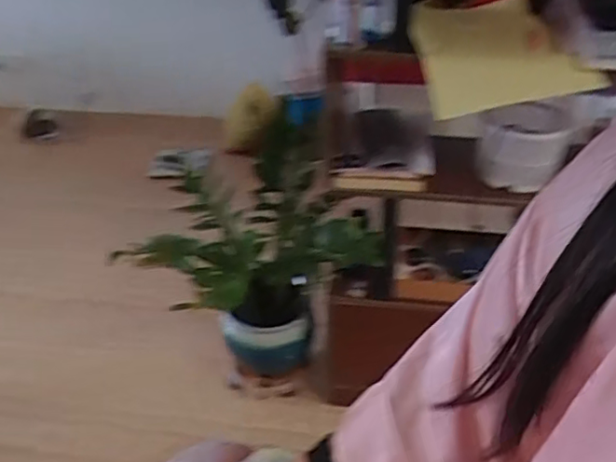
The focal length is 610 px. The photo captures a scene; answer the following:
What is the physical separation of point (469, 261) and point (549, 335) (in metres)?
1.38

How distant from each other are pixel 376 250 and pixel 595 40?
0.57 m

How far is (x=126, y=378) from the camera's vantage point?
1954 mm

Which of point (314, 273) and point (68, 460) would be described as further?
point (68, 460)

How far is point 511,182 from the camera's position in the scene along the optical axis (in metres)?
1.38

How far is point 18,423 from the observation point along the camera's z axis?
1937 mm

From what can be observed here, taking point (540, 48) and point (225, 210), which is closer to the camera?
point (540, 48)

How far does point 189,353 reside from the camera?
6.369 ft

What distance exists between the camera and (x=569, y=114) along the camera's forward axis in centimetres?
135.8

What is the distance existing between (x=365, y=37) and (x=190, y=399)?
119.2cm

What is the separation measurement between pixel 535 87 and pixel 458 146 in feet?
1.03

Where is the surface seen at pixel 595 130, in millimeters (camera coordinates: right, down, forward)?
(668, -233, 1430)

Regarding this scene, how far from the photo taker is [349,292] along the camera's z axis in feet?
5.18

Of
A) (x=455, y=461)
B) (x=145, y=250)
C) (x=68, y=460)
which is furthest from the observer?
(x=68, y=460)

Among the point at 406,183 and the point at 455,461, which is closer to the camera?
the point at 455,461

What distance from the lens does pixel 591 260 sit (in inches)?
11.28

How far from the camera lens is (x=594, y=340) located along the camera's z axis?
291mm

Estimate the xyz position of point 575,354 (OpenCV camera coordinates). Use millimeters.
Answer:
(132, 61, 302)

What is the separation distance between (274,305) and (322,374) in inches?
10.59

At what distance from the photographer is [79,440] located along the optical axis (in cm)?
173.3

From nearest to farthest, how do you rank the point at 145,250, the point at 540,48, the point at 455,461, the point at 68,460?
the point at 455,461, the point at 540,48, the point at 145,250, the point at 68,460

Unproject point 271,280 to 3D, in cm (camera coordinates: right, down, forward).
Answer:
(-9.1, 12.4, 153.3)

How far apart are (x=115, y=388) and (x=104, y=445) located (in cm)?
21.4
